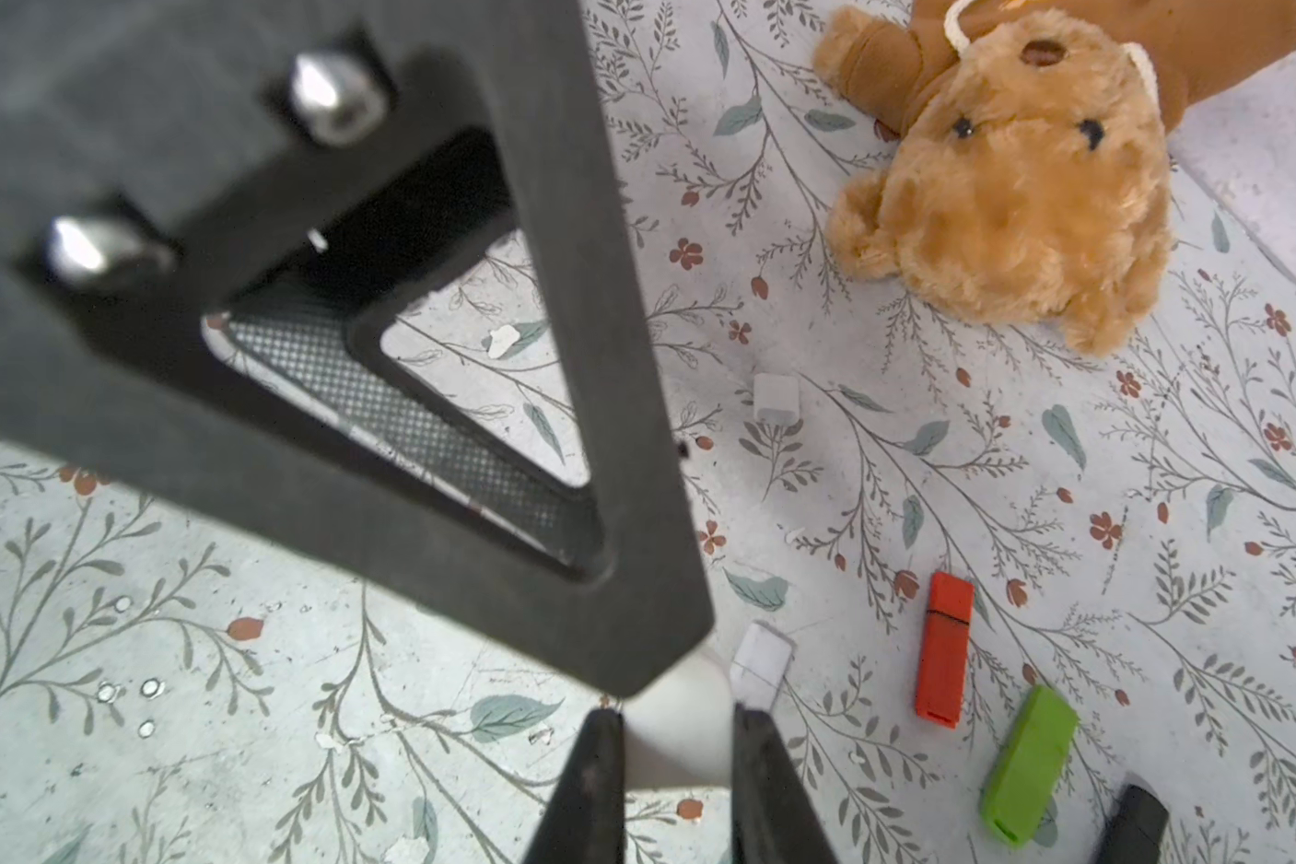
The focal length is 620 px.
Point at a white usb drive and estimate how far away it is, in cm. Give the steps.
Location: (687, 718)
Opposite edges: (625, 721), (731, 716)
Apparent span = √((731 − 625)² + (721 − 716)²) = 106 px
Physical span ≈ 1.6 cm
Distance from the camera = focal length × physical span ÷ apparent span = 620 × 1.6 ÷ 106 = 9.4 cm
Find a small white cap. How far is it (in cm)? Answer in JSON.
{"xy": [776, 398], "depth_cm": 28.1}
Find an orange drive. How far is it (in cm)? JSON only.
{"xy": [940, 648], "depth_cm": 25.4}
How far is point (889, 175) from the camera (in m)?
0.294
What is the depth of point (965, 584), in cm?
26.6
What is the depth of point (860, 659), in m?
0.254
